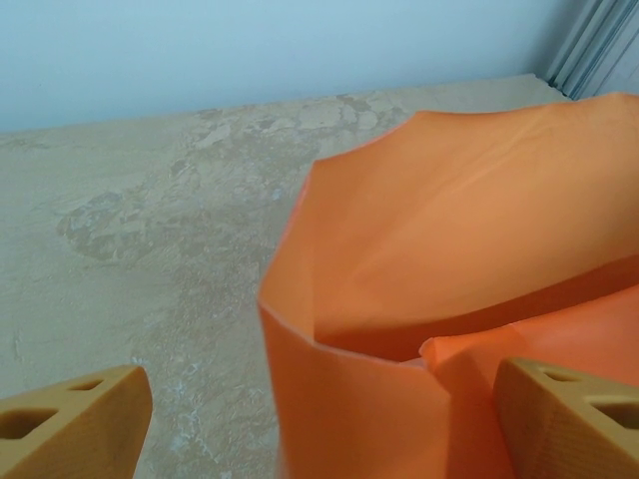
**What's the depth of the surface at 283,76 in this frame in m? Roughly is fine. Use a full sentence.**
The depth at the surface at 283,76 is 0.50 m.

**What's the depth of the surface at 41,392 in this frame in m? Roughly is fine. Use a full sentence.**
The depth at the surface at 41,392 is 0.08 m.

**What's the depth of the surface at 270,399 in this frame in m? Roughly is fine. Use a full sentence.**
The depth at the surface at 270,399 is 0.23 m.

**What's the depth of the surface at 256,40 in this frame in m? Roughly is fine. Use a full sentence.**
The depth at the surface at 256,40 is 0.46 m.

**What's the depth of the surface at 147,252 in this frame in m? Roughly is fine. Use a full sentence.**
The depth at the surface at 147,252 is 0.30 m.

